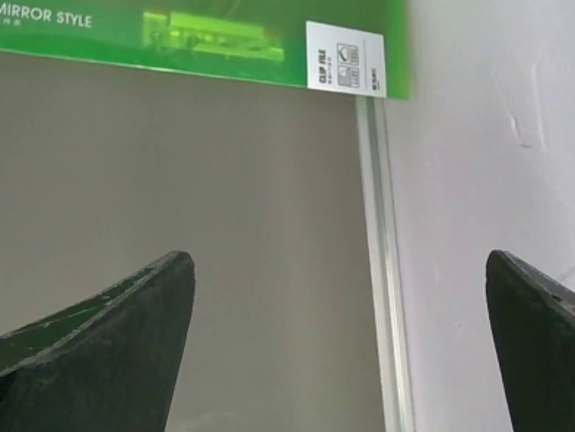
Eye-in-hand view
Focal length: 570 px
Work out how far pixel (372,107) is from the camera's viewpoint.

18.6 in

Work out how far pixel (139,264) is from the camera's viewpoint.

15.4 in

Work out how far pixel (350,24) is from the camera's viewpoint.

17.7 in

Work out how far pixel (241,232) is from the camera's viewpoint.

16.5 in

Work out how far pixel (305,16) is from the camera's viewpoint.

17.1 in

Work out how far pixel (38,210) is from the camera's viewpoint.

14.5 in

